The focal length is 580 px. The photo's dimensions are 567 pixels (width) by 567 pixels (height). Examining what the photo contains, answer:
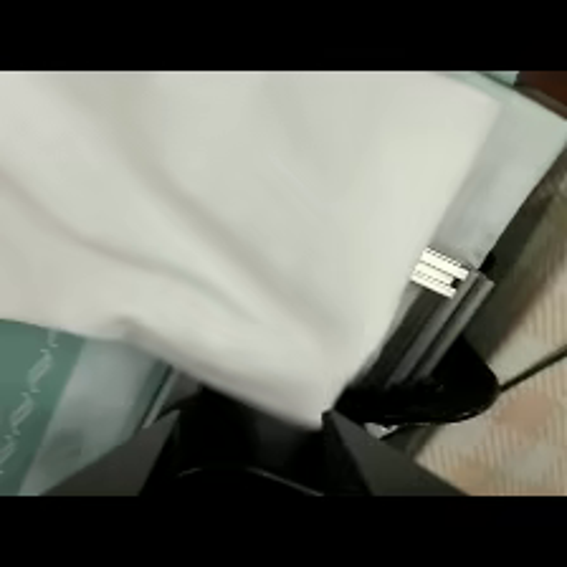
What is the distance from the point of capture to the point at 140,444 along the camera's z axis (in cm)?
16.2

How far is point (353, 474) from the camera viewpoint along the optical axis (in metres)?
0.16

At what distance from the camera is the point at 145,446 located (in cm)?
16.0

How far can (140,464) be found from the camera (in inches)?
5.88

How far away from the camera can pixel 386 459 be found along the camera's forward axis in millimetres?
153

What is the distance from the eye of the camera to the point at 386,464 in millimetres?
150
